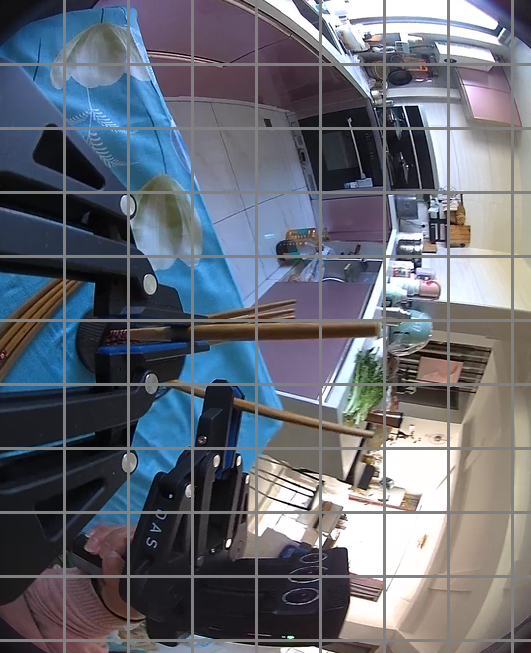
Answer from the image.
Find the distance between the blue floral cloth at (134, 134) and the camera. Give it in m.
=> 0.22
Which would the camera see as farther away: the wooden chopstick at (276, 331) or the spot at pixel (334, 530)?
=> spot at pixel (334, 530)
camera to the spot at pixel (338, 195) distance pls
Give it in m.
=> 2.08
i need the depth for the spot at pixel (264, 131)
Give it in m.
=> 1.56
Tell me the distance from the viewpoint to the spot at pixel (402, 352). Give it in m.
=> 1.63
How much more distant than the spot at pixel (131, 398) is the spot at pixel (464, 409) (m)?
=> 3.27
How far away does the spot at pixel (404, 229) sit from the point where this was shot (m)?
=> 2.27
